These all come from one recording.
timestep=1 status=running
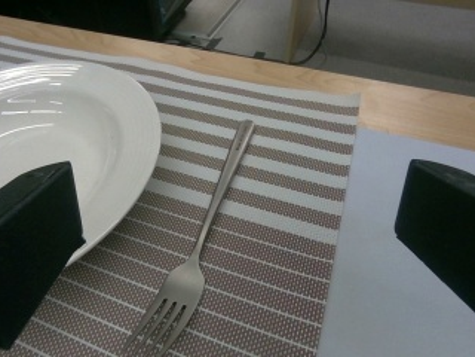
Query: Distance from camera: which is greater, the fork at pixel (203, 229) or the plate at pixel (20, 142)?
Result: The plate
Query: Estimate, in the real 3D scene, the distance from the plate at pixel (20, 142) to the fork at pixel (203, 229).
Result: 17.1 cm
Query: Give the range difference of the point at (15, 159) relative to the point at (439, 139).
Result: -5.0 cm
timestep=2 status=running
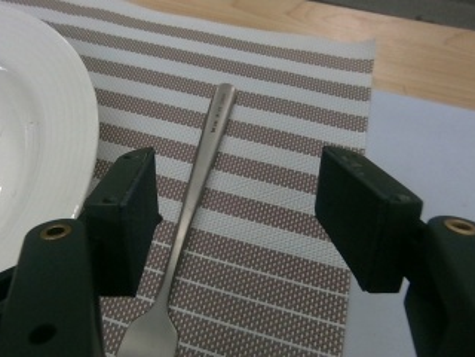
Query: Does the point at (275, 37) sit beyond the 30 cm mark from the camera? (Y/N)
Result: N
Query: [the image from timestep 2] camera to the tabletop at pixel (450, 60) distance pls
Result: 24.2 cm
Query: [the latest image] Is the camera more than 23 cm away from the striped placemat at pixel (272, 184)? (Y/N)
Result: N
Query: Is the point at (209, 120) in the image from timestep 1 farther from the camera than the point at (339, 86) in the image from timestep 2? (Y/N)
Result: Y
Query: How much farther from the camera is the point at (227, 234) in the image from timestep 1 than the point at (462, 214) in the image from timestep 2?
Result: 3.8 cm
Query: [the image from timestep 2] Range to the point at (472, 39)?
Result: 25.7 cm
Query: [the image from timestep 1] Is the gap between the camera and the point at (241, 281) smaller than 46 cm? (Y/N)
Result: Y
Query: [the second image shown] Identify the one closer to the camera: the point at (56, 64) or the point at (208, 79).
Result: The point at (56, 64)
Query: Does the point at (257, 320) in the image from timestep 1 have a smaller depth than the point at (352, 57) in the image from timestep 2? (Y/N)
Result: Y
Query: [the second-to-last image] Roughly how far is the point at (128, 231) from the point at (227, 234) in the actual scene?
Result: 6.6 cm
